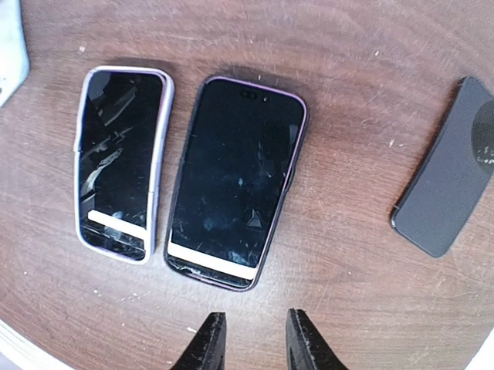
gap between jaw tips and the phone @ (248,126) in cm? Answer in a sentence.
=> The phone @ (248,126) is located 11.8 cm from the end effector's fingertips.
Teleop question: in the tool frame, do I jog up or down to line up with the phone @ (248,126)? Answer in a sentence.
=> In the tool frame, pointing straight at the phone @ (248,126) requires the gripper to move up.
